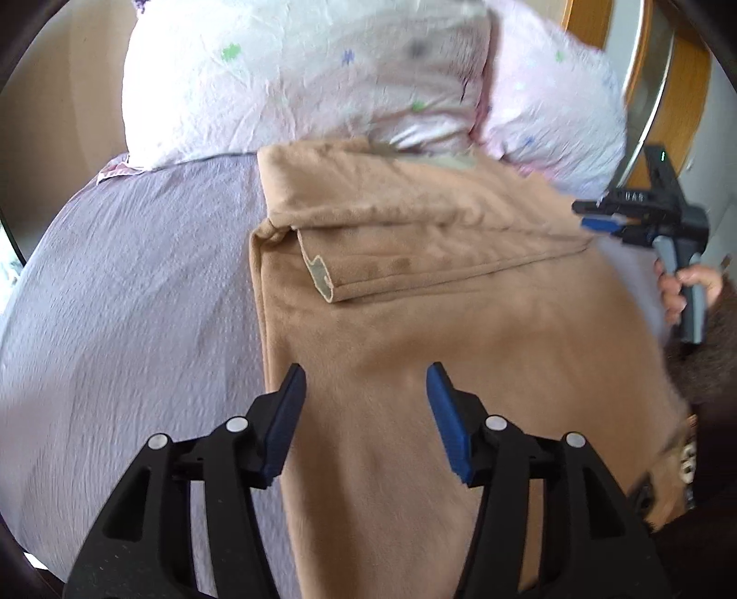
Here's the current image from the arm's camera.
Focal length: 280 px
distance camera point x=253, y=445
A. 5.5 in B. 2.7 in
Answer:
B
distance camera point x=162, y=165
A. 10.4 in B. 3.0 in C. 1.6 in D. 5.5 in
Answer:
A
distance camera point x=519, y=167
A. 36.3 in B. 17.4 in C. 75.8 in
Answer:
B
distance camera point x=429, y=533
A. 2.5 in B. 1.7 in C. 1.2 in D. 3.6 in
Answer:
D
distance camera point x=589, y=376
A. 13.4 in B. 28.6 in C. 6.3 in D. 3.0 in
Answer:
C
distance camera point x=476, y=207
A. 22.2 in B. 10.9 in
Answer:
B
